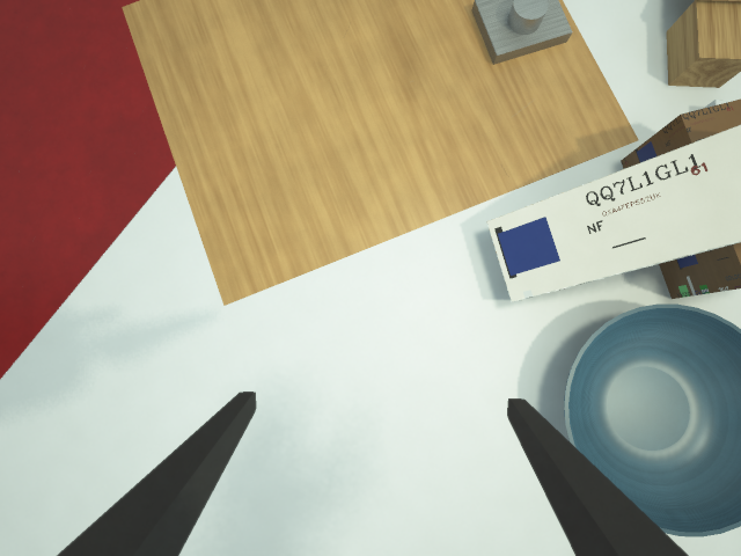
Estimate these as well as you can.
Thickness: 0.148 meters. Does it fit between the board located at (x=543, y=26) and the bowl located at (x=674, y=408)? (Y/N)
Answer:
Y
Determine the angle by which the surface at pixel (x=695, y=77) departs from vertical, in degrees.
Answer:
0°
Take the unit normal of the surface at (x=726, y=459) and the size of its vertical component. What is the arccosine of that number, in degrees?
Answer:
38°
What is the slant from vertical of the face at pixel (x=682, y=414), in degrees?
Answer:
90°
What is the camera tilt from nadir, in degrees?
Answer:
9°
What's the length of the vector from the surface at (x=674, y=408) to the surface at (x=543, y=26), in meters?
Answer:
0.350 meters
